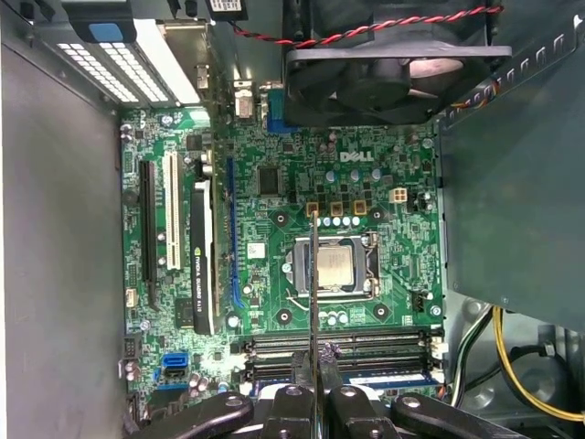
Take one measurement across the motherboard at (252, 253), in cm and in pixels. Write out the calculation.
True size ≈ 24.4 cm
Edges: (124, 259), (439, 246)
Size in pixels = sqrt((439 - 124)^2 + (259 - 246)^2) = 315 px
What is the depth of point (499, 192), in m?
0.222
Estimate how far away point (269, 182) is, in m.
0.281
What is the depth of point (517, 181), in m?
0.204
